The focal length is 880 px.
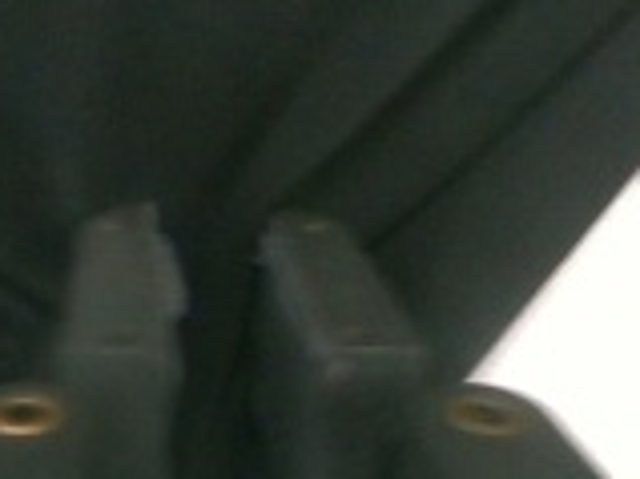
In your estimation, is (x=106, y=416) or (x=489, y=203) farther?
(x=489, y=203)

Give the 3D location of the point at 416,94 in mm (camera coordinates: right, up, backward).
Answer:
(12, 19, -118)

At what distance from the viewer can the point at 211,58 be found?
10.7 cm

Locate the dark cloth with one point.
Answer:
(235, 2)

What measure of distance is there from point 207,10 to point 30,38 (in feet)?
0.072

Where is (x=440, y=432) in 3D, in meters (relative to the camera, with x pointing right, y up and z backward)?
(0.008, -0.014, -0.069)

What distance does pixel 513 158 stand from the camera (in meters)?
0.126

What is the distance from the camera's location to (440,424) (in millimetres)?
70

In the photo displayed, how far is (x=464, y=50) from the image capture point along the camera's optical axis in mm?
121

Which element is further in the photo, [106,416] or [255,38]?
[255,38]

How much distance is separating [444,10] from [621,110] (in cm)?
3.2

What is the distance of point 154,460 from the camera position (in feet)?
0.235

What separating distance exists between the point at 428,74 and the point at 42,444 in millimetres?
75

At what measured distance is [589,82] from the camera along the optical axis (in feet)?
0.428

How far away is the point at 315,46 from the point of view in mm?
111

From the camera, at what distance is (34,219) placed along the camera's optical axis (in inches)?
4.11
